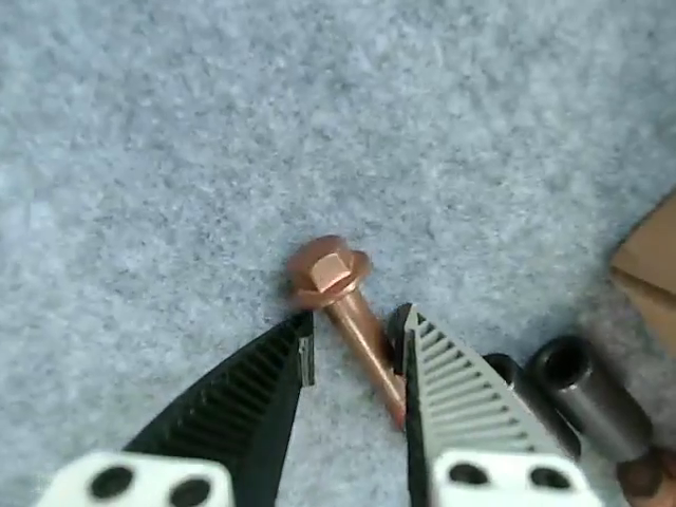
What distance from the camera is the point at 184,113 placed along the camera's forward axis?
0.11m

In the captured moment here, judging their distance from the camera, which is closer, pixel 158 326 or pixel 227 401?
pixel 227 401

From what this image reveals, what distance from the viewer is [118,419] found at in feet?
0.43

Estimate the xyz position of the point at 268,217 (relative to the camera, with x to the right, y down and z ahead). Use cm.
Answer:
(-1.6, -0.7, 12.1)

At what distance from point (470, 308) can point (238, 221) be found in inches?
2.71

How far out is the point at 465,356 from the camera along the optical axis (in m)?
0.11

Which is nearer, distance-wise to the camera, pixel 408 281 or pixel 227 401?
pixel 227 401

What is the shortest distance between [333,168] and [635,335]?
103 mm

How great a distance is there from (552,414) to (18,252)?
14.7 centimetres

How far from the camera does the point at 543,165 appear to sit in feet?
0.41

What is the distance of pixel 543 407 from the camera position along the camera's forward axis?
5.29 inches

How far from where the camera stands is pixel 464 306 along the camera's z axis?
0.14m

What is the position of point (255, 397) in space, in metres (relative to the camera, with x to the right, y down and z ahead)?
(-0.015, 0.030, 0.097)

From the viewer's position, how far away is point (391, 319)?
5.21 inches

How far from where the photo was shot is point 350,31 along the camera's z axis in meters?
0.11
